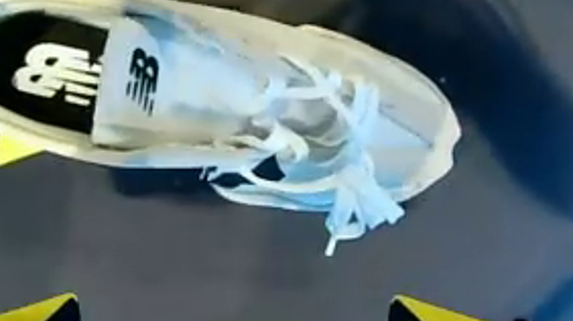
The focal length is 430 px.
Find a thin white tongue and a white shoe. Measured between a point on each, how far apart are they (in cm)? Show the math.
Thin white tongue: pixel (169, 90), depth ≈ 16.2 cm
White shoe: pixel (41, 63), depth ≈ 20.6 cm
Difference across the image ≈ 8.0 cm
Depth difference = 20.6 - 16.2 = 4.4 cm
Total distance = √(difference across the image² + depth difference²) = √(8.0² + 4.4²) = 9.1 cm
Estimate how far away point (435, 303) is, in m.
0.32
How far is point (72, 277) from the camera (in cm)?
27.2
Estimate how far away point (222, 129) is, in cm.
17.5
